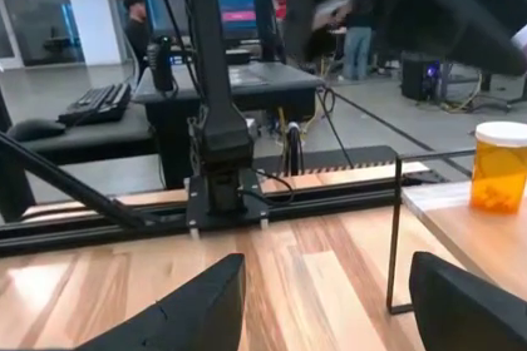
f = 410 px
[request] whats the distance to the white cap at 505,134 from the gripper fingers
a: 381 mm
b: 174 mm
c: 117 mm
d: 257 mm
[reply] d
